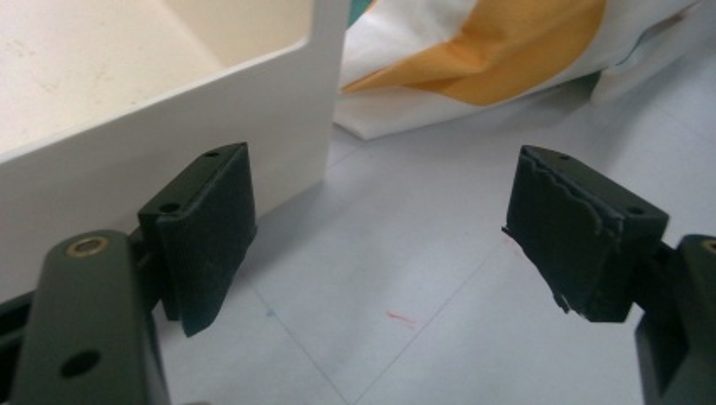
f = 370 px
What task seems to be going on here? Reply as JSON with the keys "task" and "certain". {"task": "possibly moving the gripper to pick up the cloth-like item or put something in the white container", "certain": false}
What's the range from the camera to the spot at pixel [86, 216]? about 102mm
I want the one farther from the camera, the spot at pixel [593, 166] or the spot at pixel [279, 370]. the spot at pixel [593, 166]
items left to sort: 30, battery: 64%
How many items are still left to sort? 30 items
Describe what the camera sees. Two dark gripper fingers reach in from the left and right over a pale surface with thin lines and a small red mark. A white, open box-like container is at the upper left. Behind it, at the top, lies a crumpled white cloth-like item with an orange-yellow patch.
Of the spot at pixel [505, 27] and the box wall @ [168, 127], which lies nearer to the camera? the box wall @ [168, 127]
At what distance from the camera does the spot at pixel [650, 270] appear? about 71mm
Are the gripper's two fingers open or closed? The two fingers are open, with a wide gap between them.
